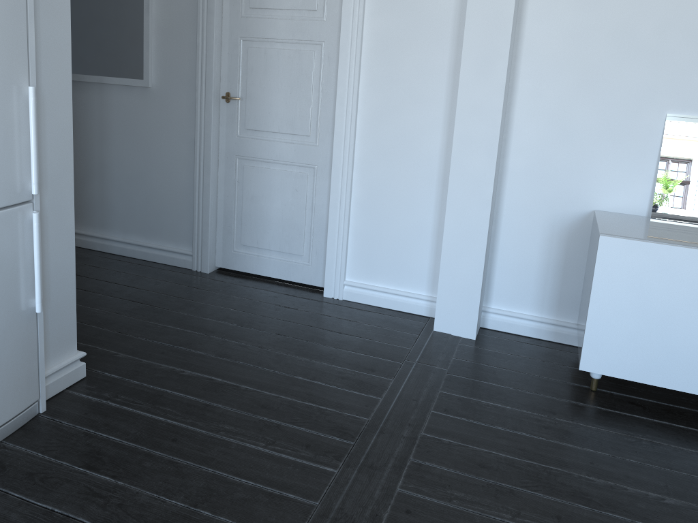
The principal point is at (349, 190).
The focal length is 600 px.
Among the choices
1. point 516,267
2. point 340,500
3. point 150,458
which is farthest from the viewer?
point 516,267

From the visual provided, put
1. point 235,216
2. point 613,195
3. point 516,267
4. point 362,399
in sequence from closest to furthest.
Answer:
point 362,399 < point 613,195 < point 516,267 < point 235,216

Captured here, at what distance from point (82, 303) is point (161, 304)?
0.41 m

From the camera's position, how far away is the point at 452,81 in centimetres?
317

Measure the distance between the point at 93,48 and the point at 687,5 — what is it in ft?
11.1

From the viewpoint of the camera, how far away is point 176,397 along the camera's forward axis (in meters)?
2.41

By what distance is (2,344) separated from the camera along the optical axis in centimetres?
201

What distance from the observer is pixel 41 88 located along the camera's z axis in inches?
84.2

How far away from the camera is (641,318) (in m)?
2.51

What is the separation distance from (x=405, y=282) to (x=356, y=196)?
0.57 m

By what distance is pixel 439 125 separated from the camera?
323cm

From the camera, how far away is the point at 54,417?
222 centimetres

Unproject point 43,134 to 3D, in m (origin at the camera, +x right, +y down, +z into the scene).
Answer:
(-1.10, -0.20, 2.17)

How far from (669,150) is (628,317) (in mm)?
870

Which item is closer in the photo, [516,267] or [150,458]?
[150,458]

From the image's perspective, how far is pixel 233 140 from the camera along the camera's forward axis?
373 cm

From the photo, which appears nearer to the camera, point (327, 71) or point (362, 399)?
point (362, 399)

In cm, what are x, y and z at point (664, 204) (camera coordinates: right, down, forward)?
(151, 7, 288)

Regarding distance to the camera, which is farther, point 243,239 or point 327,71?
point 243,239

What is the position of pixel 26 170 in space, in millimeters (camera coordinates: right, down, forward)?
(-1091, -66, 2034)

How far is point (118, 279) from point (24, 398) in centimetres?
153

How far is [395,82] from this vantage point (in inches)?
129

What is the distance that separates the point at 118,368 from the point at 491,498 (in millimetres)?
1615
